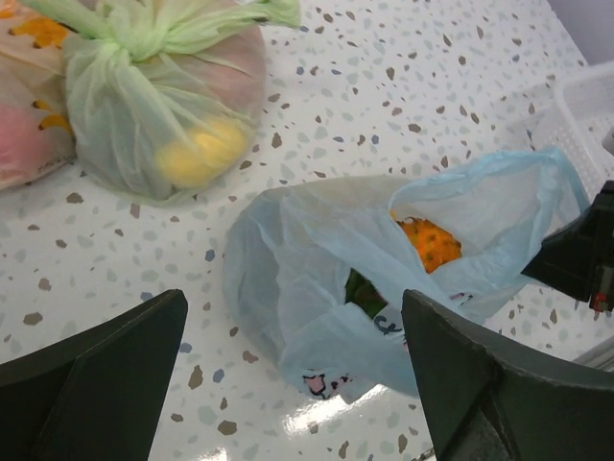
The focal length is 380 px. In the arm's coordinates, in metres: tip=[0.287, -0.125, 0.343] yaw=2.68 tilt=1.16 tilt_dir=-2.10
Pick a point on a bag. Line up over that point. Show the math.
Bag: pixel (312, 343)
Where the gripper would land: (259, 334)
Error right in the picture ≈ 0.020 m
Error up in the picture ≈ -0.017 m
Picture right, in the arm's axes = (cos(yaw), sin(yaw)) = (cos(2.68), sin(2.68)) = (-0.895, 0.445)
Picture up, in the arm's axes = (-sin(yaw), cos(yaw)) = (-0.445, -0.895)
Move = error right × picture right + error up × picture up = 0.020 × (-0.895, 0.445) + (-0.017) × (-0.445, -0.895) = (-0.010, 0.024) m
Goal = tip + move = (0.287, -0.125) + (-0.010, 0.024) = (0.277, -0.101) m
Distance to move = √((-0.010)² + 0.024²) = 0.026 m
Lined up to begin with (within 0.02 m)? 0.026 ≥ 0.02, so no
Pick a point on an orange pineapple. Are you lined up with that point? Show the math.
Orange pineapple: pixel (437, 249)
Where the gripper would land: (259, 334)
Error right in the picture ≈ 0.176 m
Error up in the picture ≈ 0.082 m
Picture right, in the arm's axes = (cos(yaw), sin(yaw)) = (cos(2.68), sin(2.68)) = (-0.895, 0.445)
Picture up, in the arm's axes = (-sin(yaw), cos(yaw)) = (-0.445, -0.895)
Move = error right × picture right + error up × picture up = 0.176 × (-0.895, 0.445) + 0.082 × (-0.445, -0.895) = (-0.194, 0.005) m
Goal = tip + move = (0.287, -0.125) + (-0.194, 0.005) = (0.093, -0.120) m
Distance to move = √((-0.194)² + 0.005²) = 0.194 m
Lined up (within 0.02 m)? 0.194 ≥ 0.02, so no
